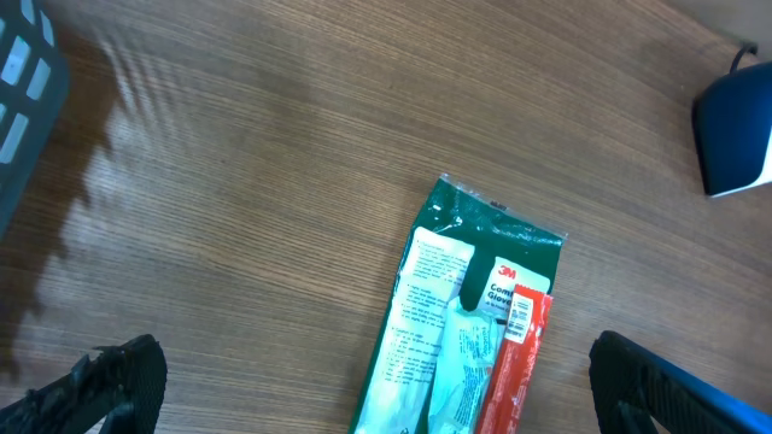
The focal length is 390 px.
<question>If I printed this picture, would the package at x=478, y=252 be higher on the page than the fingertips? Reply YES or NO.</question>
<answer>YES</answer>
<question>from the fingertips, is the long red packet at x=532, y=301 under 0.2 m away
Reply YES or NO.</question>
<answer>NO</answer>
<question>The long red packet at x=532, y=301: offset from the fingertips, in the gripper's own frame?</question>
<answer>right 0.120 m / down 0.132 m / forward 0.189 m</answer>
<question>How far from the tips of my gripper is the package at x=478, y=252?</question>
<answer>0.232 m</answer>
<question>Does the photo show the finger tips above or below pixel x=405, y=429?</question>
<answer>above</answer>
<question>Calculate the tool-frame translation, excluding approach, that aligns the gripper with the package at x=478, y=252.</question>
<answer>right 0.073 m / down 0.091 m</answer>
